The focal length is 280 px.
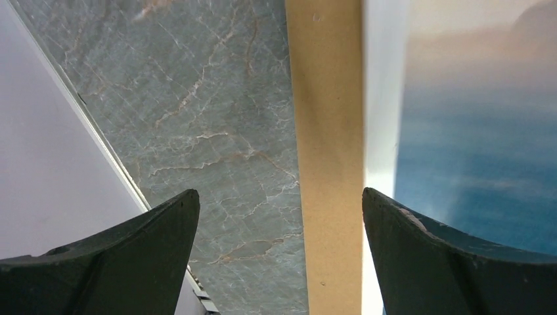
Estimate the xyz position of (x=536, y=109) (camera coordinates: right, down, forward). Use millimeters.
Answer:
(111, -22, 123)

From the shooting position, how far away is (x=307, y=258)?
221 millimetres

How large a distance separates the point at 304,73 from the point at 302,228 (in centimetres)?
11.4

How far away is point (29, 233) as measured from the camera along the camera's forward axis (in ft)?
0.799

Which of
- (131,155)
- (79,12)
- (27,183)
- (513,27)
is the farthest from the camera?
(27,183)

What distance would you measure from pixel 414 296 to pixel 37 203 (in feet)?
1.008

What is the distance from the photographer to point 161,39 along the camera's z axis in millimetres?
164

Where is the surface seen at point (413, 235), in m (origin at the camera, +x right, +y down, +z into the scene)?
(0.042, 0.025, 0.090)

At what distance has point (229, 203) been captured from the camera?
220mm

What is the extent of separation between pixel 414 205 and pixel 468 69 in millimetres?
79

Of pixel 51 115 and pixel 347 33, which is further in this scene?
pixel 51 115

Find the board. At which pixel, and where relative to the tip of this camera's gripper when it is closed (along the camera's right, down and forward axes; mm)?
(328,164), offset (29, -15, 21)

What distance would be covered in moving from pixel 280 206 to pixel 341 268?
2.65 inches

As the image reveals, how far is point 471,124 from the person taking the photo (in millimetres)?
135

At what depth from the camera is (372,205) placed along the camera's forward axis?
0.130 meters

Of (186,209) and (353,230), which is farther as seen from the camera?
(353,230)

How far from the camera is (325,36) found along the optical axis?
0.443ft

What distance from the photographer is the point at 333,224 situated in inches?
7.62
